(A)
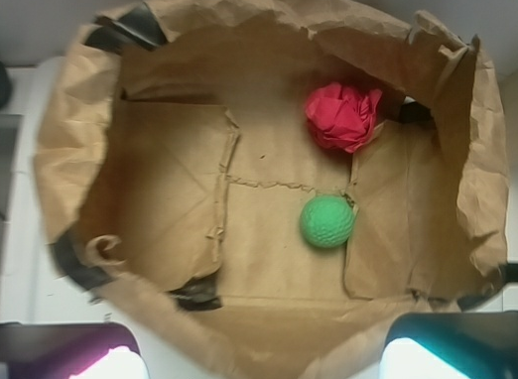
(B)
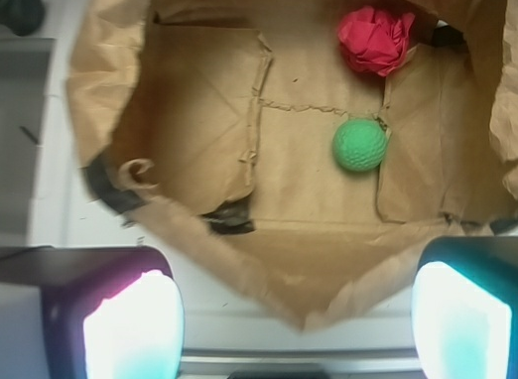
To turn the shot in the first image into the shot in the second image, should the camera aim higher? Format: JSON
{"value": "no"}
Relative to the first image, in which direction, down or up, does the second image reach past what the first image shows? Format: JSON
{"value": "down"}
